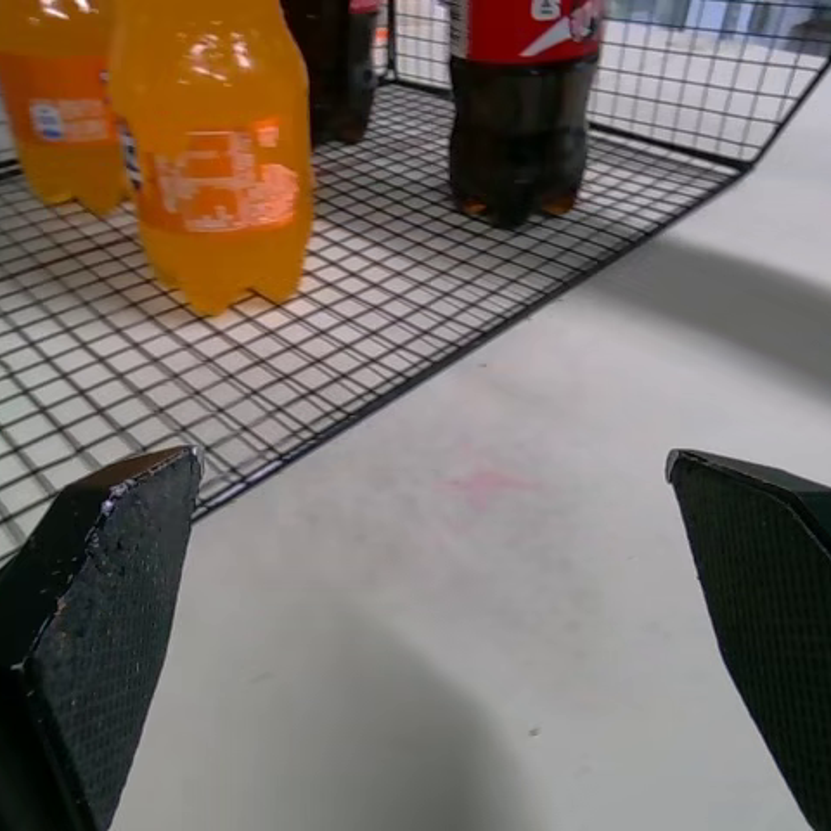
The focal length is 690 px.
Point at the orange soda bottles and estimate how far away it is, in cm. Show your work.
Pixel: (205, 148)
Endpoints: (137, 159), (310, 150)
Apparent size = sqrt((310 - 137)**2 + (159 - 150)**2) = 173 px
True size ~ 5.4 cm
Depth = focal length * true size / apparent size = 690 * 5.4 / 173 = 21.5 cm
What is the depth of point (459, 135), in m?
0.289
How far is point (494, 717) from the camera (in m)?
0.132
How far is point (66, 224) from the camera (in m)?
0.297
